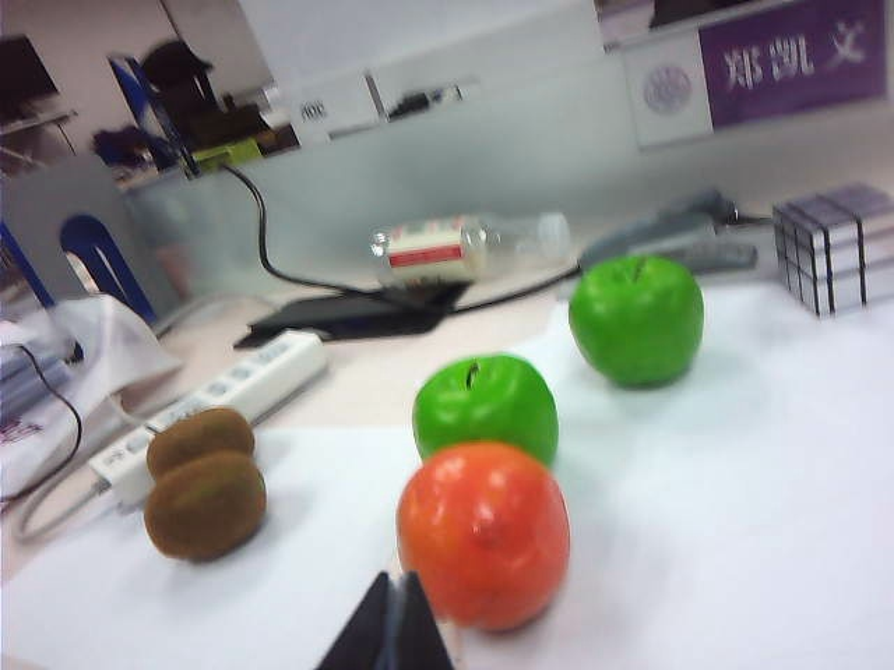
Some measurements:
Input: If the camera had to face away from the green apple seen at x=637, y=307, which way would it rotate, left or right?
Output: Left
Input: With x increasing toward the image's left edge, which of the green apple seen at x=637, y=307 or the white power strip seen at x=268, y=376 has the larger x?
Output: The white power strip
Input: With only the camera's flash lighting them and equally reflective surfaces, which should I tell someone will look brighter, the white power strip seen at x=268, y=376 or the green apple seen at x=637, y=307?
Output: The green apple
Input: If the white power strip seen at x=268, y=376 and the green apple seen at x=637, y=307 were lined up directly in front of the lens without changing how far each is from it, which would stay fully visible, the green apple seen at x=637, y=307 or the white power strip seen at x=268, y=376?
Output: The green apple
